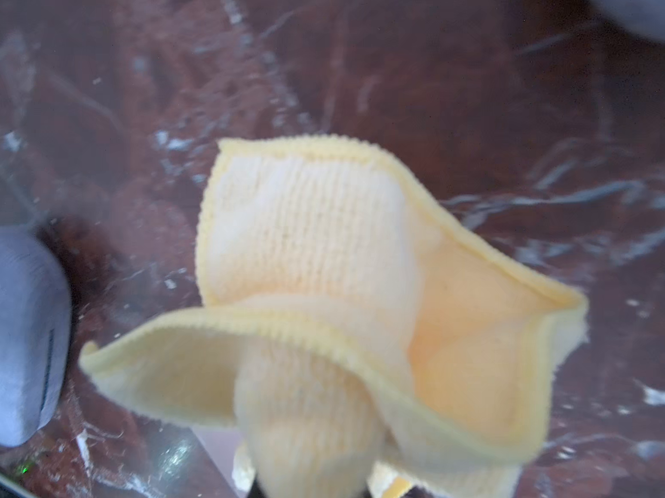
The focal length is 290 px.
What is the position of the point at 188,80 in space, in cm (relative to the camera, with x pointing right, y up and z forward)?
(-6.4, 6.9, 12.3)

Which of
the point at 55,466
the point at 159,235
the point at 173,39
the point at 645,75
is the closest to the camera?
the point at 645,75

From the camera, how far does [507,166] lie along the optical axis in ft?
0.352

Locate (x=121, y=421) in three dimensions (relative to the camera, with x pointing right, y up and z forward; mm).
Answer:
(-159, -121, 204)

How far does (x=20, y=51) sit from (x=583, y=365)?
295 millimetres

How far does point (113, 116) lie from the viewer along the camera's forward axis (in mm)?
136

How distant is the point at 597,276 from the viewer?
0.111 meters

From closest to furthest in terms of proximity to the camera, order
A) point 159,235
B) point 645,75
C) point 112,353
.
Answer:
point 112,353 → point 645,75 → point 159,235

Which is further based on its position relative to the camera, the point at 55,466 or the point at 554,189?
the point at 55,466

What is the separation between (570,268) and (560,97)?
5.5cm

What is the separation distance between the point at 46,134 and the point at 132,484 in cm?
25.3

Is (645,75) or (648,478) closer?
(645,75)

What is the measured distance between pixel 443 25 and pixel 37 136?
0.691 ft

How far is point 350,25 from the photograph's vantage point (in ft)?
0.345

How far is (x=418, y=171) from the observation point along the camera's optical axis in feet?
0.373

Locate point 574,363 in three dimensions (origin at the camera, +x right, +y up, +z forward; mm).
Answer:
(93, -42, 121)

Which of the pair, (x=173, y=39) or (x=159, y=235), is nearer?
(x=173, y=39)

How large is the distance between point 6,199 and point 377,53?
9.40 inches

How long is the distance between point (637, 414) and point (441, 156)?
12.0 centimetres

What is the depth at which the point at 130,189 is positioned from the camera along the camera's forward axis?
146 millimetres

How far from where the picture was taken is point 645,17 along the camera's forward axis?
7.4 cm

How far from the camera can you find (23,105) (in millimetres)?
147

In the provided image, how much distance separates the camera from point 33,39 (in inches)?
5.29
